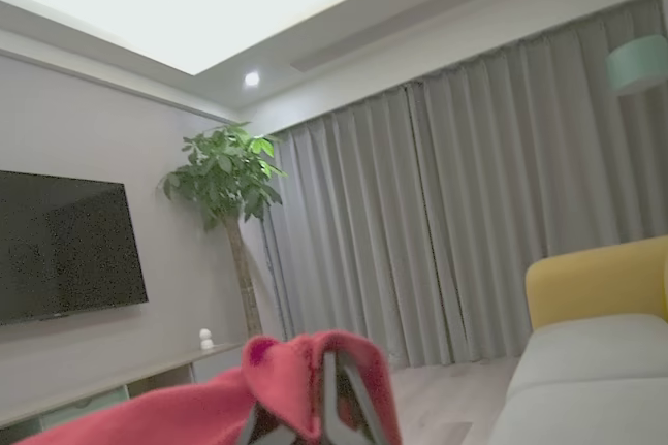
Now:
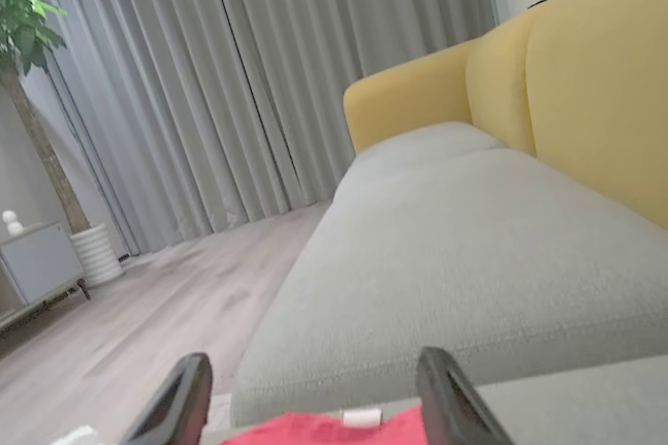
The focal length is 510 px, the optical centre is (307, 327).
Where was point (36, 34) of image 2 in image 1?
[260, 192]
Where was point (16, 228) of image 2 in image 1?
[207, 345]
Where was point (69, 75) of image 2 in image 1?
[277, 222]
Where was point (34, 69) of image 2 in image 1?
[253, 218]
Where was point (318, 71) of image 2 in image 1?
[502, 241]
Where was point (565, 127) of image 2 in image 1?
out of view
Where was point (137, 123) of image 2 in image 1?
[324, 266]
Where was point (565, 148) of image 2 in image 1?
out of view
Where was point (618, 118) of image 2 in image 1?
out of view
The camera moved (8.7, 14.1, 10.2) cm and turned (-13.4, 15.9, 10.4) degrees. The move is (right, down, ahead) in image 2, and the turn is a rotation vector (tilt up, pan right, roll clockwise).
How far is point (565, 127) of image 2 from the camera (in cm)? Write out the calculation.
Match in image 1: out of view, so can't triangulate
Estimated depth ≈ 104.1 cm
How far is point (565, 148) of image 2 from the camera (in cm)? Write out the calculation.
Match in image 1: out of view, so can't triangulate
Estimated depth ≈ 106.8 cm
